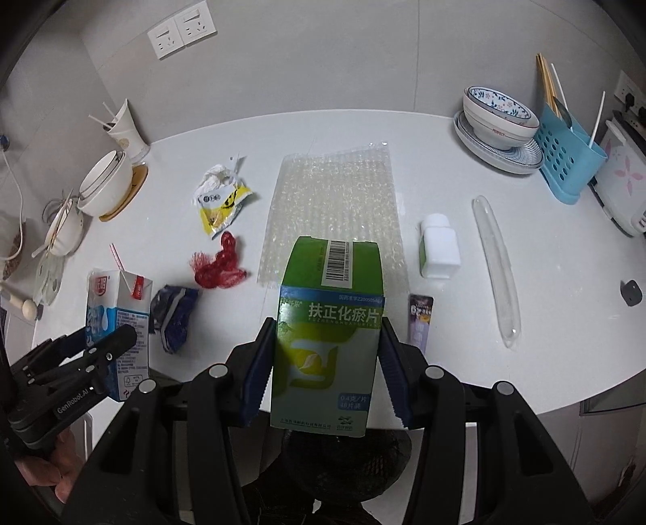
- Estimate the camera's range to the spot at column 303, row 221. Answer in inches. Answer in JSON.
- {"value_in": 12.7}
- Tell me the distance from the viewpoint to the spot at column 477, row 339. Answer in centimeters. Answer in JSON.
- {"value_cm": 22.7}
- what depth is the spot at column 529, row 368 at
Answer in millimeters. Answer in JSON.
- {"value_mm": 198}
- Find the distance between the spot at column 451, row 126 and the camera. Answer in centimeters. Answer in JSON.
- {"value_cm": 40.5}
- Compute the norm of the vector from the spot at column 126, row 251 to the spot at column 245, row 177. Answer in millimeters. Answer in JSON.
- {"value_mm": 270}
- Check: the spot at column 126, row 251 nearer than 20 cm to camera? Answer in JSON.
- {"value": false}
